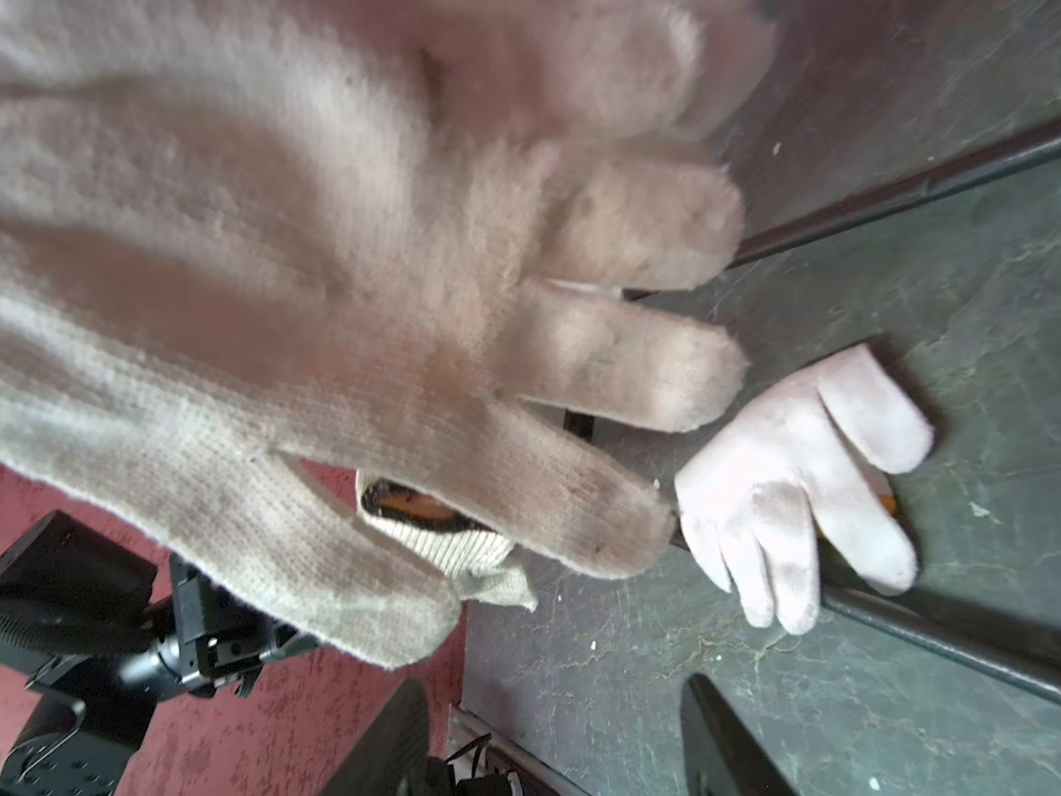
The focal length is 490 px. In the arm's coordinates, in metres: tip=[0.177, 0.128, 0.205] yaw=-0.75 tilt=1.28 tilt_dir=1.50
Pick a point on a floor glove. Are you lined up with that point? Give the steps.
Floor glove: at (805, 485)
Spot straight below the gripper: (1057, 678)
Gap right in the picture ≈ -0.070 m
Gap up in the picture ≈ 0.081 m
Picture right, in the arm's axes = (cos(yaw), sin(yaw)) = (cos(-0.75), sin(-0.75)) = (0.732, -0.682)
Picture up, in the arm's axes = (-sin(yaw), cos(yaw)) = (0.682, 0.732)
Move = gap right × picture right + gap up × picture up = -0.070 × (0.732, -0.682) + 0.081 × (0.682, 0.732) = (0.004, 0.107) m
Goal = tip + move = (0.177, 0.128) + (0.004, 0.107) = (0.181, 0.235) m
Distance to move = √(0.004² + 0.107²) = 0.107 m
Lined up (within 0.02 m)? 0.107 ≥ 0.02, so no
